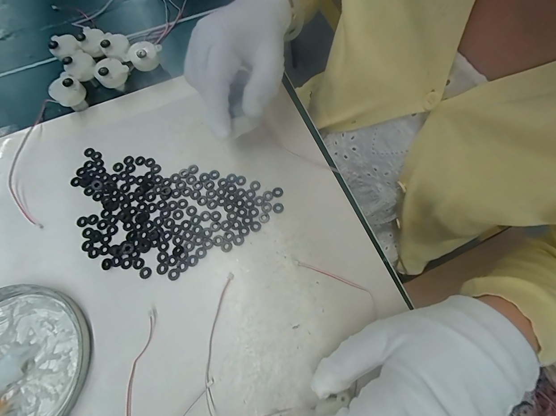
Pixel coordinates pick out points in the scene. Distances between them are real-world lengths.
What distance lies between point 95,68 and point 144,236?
0.204m

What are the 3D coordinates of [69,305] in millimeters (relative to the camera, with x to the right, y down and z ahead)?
(-186, 87, 224)

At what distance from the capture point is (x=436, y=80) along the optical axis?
189 mm

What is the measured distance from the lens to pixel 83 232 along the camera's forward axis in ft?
0.810

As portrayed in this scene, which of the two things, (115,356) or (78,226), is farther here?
(78,226)

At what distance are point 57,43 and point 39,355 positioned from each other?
329 millimetres

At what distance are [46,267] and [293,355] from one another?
241mm

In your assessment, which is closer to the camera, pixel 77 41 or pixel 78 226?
pixel 78 226

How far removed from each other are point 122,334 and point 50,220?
0.138 metres

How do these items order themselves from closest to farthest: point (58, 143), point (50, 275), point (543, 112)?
point (543, 112), point (50, 275), point (58, 143)

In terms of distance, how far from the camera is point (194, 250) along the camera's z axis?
23.9 cm

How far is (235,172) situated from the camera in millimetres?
263

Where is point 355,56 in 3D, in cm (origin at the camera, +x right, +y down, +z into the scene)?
(6.7, -13.1, 21.7)

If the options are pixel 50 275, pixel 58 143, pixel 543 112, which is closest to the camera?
pixel 543 112

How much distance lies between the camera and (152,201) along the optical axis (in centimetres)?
25.5

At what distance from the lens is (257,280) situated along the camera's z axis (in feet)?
0.754

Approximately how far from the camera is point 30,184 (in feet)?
0.844

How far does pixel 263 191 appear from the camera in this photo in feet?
0.839

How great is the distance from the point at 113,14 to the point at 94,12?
24 mm

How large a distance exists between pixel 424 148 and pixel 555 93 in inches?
3.03

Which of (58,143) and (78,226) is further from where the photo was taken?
(58,143)

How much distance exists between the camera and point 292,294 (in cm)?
22.5

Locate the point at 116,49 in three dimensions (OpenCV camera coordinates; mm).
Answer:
(-187, -184, 291)
